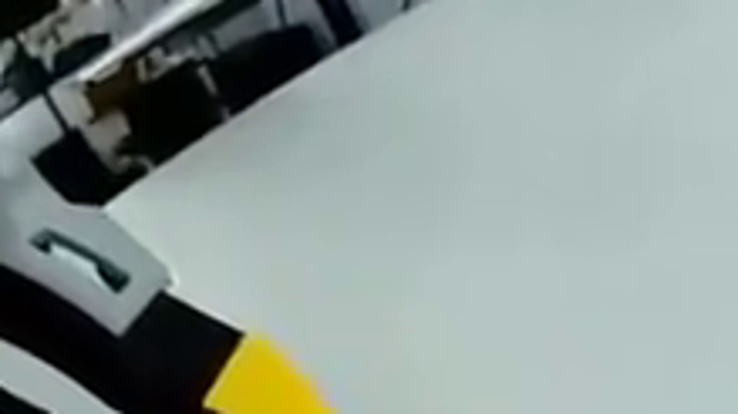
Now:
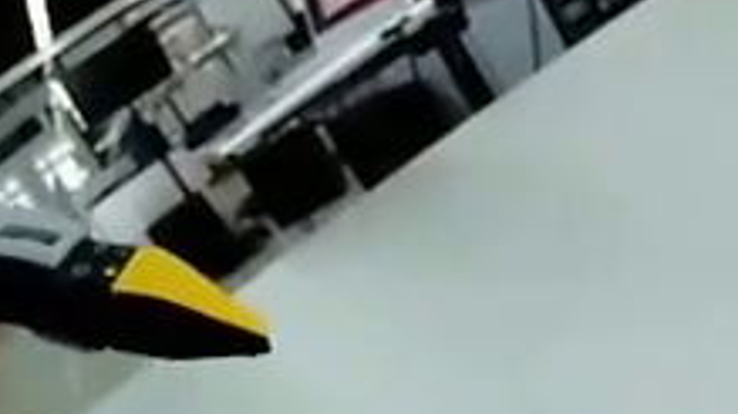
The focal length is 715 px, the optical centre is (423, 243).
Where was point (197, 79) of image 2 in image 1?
[83, 13]
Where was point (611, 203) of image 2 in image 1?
[464, 134]
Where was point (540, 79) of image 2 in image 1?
[413, 16]
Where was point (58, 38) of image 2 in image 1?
out of view
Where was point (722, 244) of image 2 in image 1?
[570, 174]
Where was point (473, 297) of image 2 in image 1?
[316, 222]
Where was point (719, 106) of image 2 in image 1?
[586, 47]
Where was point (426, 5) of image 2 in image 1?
out of view
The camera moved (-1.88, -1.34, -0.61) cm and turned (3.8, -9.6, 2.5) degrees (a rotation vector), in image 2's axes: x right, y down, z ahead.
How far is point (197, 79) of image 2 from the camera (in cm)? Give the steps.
In image 1: (83, 13)
Lens distortion: too large to triangulate
Estimated depth ≈ 392.9 cm
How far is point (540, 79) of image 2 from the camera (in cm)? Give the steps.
In image 1: (413, 16)
Lens distortion: too large to triangulate
Estimated depth ≈ 69.0 cm
